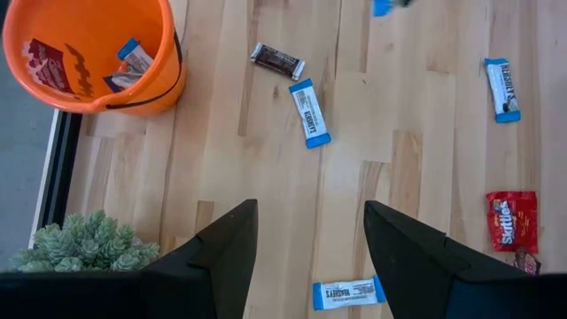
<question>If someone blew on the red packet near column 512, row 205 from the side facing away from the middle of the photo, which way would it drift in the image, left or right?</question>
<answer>Left</answer>
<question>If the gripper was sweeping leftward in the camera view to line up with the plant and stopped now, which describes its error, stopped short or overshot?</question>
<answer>Stopped short</answer>
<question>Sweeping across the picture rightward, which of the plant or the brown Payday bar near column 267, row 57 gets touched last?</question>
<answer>The brown Payday bar</answer>
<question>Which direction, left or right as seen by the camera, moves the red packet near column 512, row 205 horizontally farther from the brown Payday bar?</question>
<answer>Right</answer>
